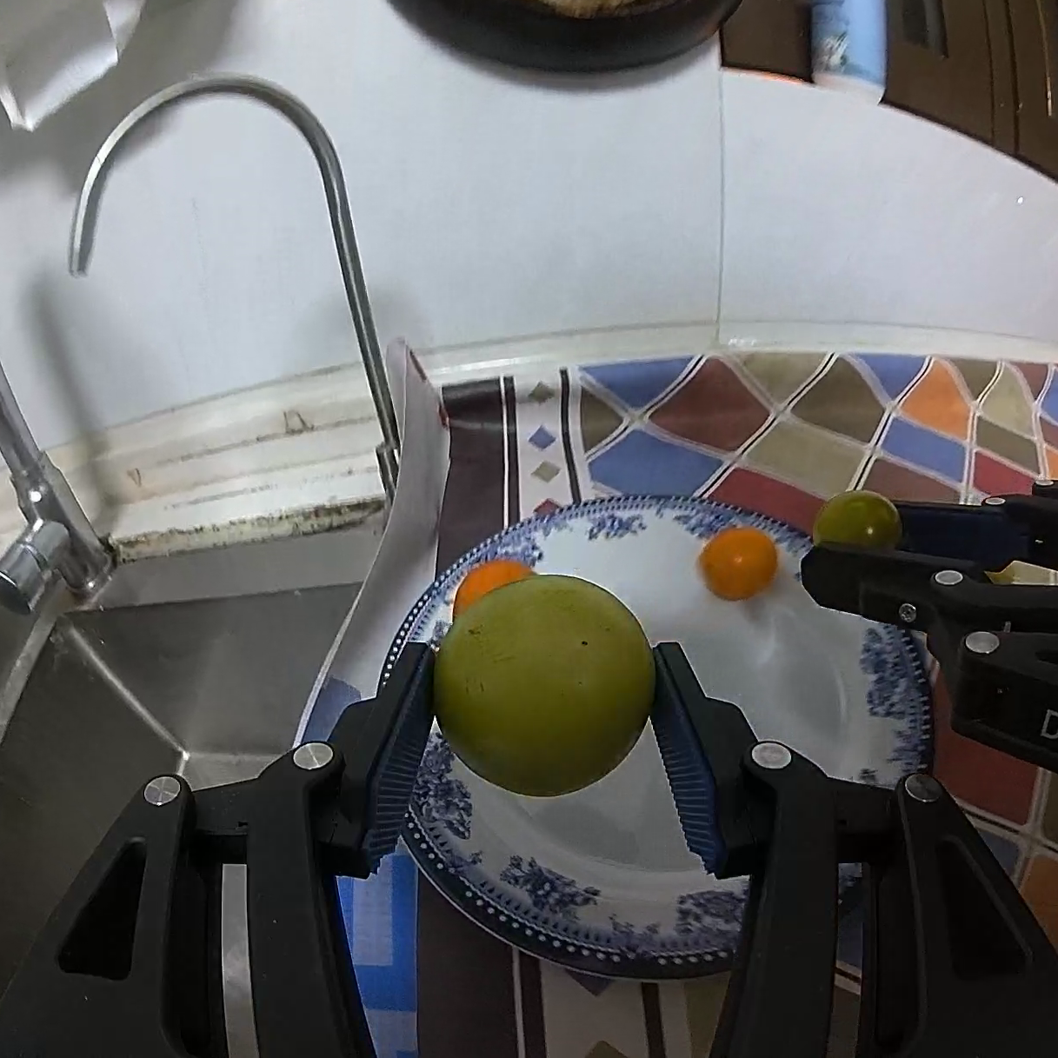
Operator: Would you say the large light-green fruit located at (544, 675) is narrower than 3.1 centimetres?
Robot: No.
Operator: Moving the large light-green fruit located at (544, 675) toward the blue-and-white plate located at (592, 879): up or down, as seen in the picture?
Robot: Down.
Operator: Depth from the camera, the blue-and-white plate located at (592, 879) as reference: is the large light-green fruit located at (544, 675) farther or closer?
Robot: Closer.
